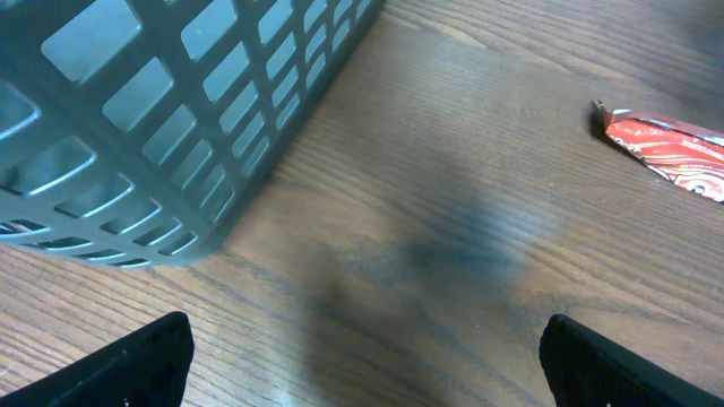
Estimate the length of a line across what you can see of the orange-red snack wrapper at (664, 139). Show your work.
Actual size ≈ 3.7 cm
Edges: (655, 171), (670, 119)
Size in the image = √((670 − 655)² + (171 − 119)²) = 54 px
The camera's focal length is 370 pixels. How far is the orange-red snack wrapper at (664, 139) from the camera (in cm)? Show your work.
Depth = focal length × actual size ÷ size in the image = 370 × 3.7 ÷ 54 = 25.4 cm
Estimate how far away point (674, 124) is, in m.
0.251
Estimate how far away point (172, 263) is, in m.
0.215
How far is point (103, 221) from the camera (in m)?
0.130
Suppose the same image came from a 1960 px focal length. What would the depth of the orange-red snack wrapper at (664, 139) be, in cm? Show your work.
Depth = focal length × actual size ÷ size in the image = 1960 × 3.7 ÷ 54 = 134.3 cm
